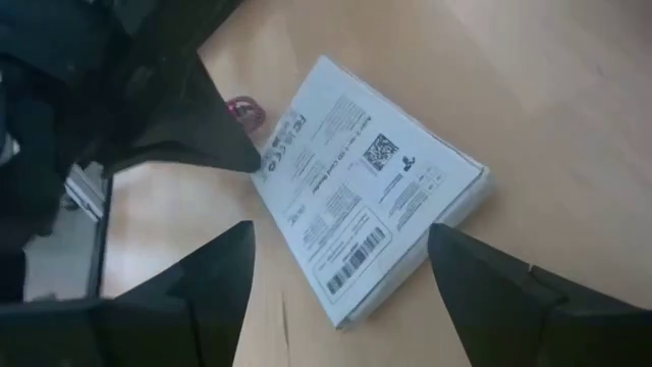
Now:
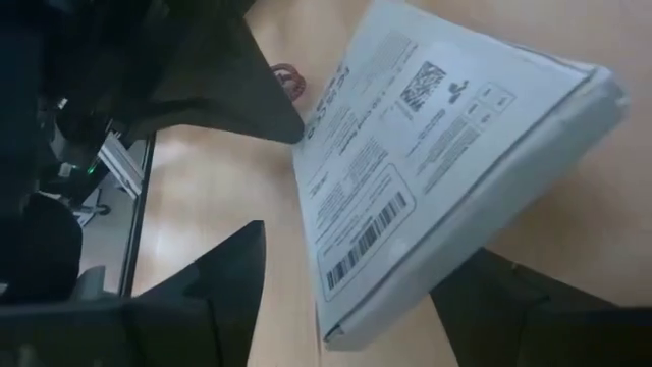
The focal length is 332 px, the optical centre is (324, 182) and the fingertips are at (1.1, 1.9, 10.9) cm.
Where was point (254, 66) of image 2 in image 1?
[222, 112]
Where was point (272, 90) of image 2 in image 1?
[236, 131]
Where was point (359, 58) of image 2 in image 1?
[314, 111]
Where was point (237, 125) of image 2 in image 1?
[202, 159]
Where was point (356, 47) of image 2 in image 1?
[307, 99]
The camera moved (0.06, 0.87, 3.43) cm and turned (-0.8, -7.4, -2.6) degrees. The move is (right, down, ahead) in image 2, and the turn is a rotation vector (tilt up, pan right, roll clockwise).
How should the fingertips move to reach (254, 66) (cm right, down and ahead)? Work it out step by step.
Same point in image 1: (222, 112)
Lens distortion: small
With the camera's turn undone = (222, 112) rotated by (0.8, 7.4, 2.6) degrees = (270, 106)
Disparity in y = 106 - 66 = 40 px
Pixels from centre = 106 - 182 = -76 px
Depth = (focal length · move down - pixels from centre · move ahead) / disparity = (332 · 0.87 - (-76) · 3.43) / 40 = (288.84 - (-260.68)) / 40 = 549.52 / 40 = 13.7 cm
Right of the camera = (x - centre x) · depth / focal length = (254 - 324) · 13.7 / 332 = -2.9 cm
Down from the camera = (y - centre y) · depth / focal length = (66 - 182) · 13.7 / 332 = -4.8 cm
From the fingertips = (right, down, depth) - fingertips = (-2.9, -4.8, 13.7) - (1.1, 1.9, 10.9) = (-4.0, -6.7, 2.8) cm
Between the fingers? no
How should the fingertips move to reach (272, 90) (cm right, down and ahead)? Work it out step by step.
Same point in image 1: (236, 131)
Lens distortion: small
With the camera's turn undone = (236, 131) rotated by (0.8, 7.4, 2.6) degrees = (283, 125)
Disparity in y = 125 - 90 = 35 px
Pixels from centre = 125 - 182 = -57 px
Depth = (focal length · move down - pixels from centre · move ahead) / disparity = (332 · 0.87 - (-57) · 3.43) / 35 = (288.84 - (-195.51)) / 35 = 484.35 / 35 = 13.8 cm
Right of the camera = (x - centre x) · depth / focal length = (272 - 324) · 13.8 / 332 = -2.2 cm
Down from the camera = (y - centre y) · depth / focal length = (90 - 182) · 13.8 / 332 = -3.8 cm
From the fingertips = (right, down, depth) - fingertips = (-2.2, -3.8, 13.8) - (1.1, 1.9, 10.9) = (-3.3, -5.7, 2.9) cm
Between the fingers? no
